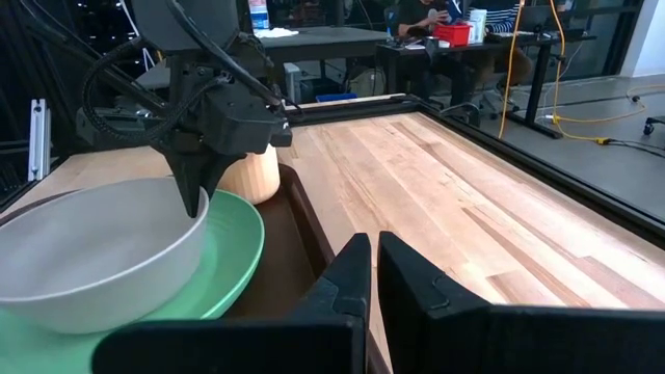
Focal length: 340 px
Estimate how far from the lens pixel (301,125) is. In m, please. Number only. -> 0.737
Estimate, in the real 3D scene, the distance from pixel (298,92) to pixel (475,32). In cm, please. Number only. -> 176.4
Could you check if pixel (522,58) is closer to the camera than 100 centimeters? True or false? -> false
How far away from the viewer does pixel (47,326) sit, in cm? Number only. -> 22.9
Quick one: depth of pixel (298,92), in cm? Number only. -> 347.7
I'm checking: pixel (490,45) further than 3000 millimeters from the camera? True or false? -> false
